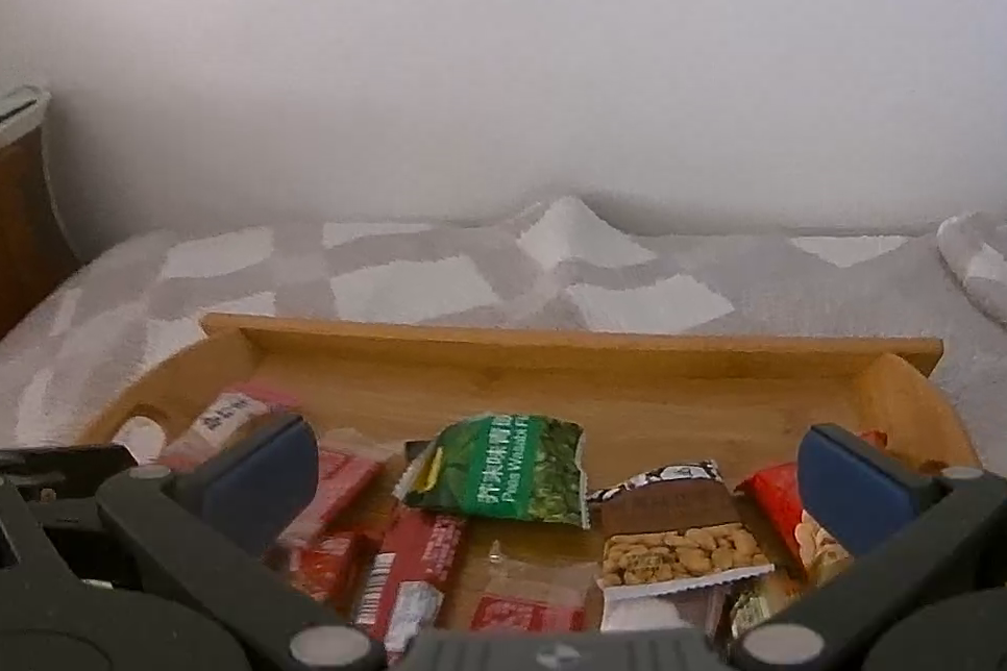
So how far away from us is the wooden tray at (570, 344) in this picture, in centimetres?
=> Estimated at 35.1 centimetres.
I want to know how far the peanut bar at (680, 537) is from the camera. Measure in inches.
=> 9.6 inches.
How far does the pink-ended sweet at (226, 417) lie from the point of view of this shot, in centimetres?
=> 30.8 centimetres or so.
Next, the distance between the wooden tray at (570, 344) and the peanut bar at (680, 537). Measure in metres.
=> Approximately 0.125 metres.
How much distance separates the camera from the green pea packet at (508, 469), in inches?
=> Its depth is about 10.8 inches.
